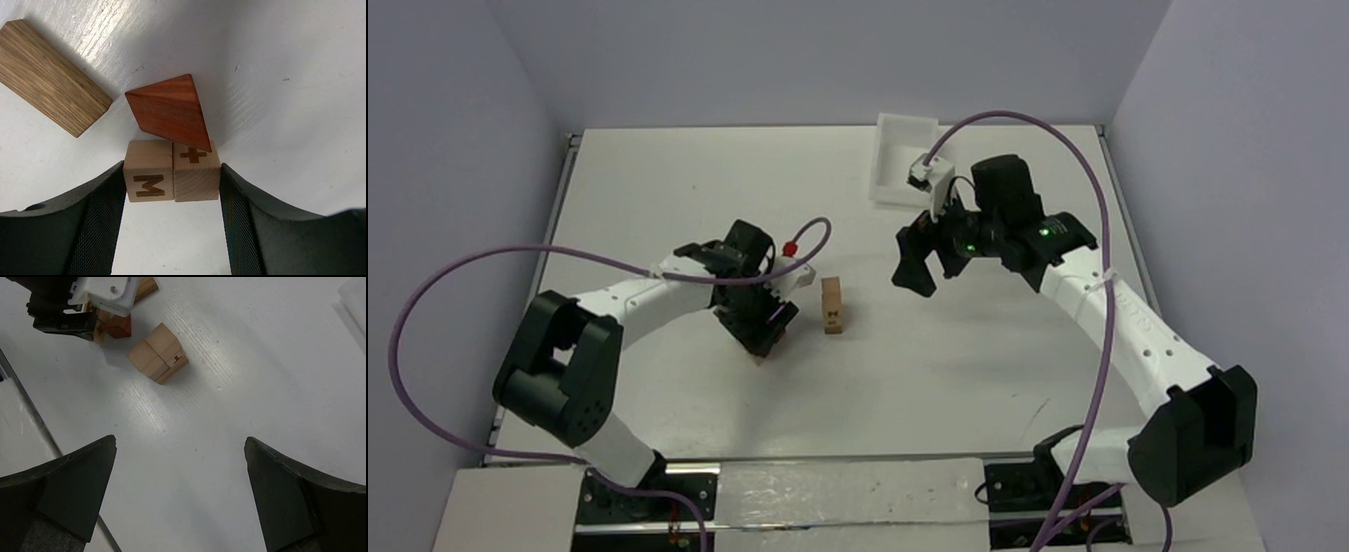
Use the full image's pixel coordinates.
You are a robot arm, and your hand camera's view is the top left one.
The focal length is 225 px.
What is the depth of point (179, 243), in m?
0.226
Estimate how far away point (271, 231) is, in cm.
5.5
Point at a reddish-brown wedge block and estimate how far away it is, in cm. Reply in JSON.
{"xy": [168, 111], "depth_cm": 11.5}
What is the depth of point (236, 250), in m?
0.093
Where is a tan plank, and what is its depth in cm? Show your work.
Position in the image: (48, 74)
Edges: (25, 100), (65, 56)
Apparent span = √((65 - 25)² + (100 - 56)²) = 59 px
Physical span ≈ 3.2 cm
Distance from the camera = focal length · physical span / apparent span = 225 · 3.2 / 59 = 12.2 cm
